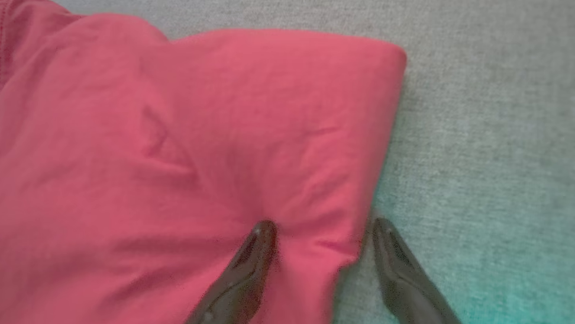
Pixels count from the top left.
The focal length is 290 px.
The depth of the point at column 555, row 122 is 83 mm.
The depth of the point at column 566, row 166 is 77 mm.
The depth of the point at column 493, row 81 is 97 mm.
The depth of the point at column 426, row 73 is 107 mm.
